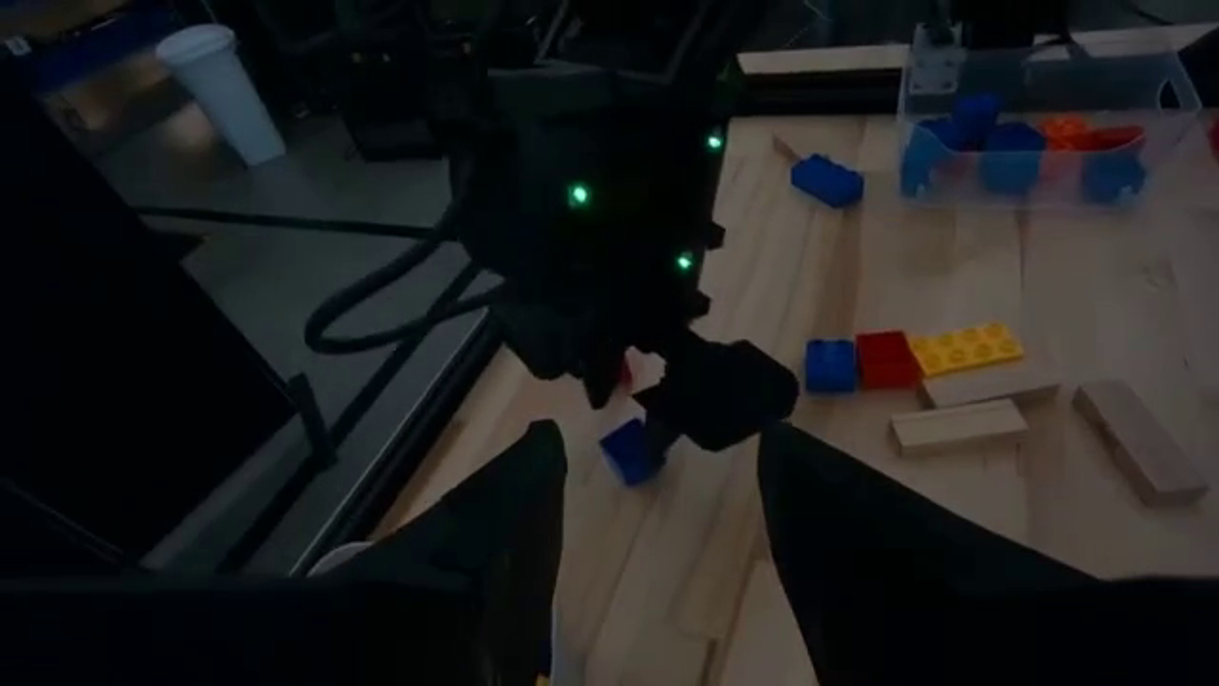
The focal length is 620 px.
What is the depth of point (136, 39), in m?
3.560
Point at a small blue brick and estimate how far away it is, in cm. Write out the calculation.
Position in the image: (823, 178)
Opposite edges: (797, 166), (860, 197)
Apparent size = √((860 − 797)² + (197 − 166)²) = 70 px
True size ≈ 6.9 cm
Distance from the camera = focal length × true size / apparent size = 620 × 6.9 / 70 = 61.1 cm
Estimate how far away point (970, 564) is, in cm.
6.0
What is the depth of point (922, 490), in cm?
36.1
